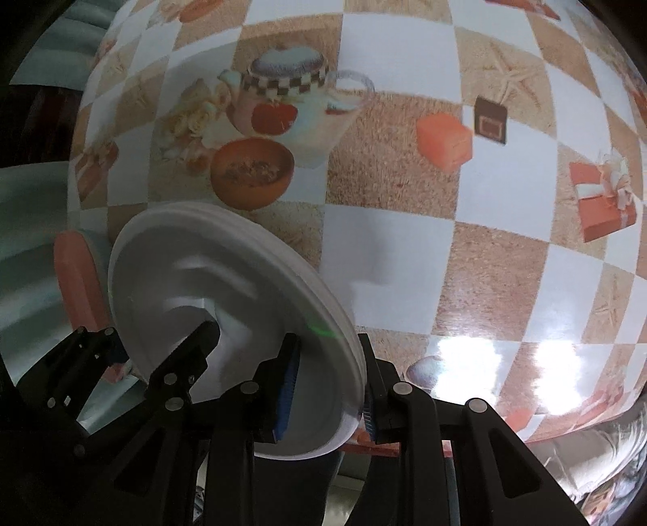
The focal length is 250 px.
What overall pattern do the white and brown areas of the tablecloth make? checkered squares
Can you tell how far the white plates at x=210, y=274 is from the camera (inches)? about 4.8 inches
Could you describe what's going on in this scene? Black robotic grippers are at the bottom of the view, with a round white dish between them. Behind it is a table covered in a shiny white and brown cloth decorated with printed pictures such as a cup, starfish and a gift box. Bright light reflects off the cloth on the right.
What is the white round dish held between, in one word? grippers
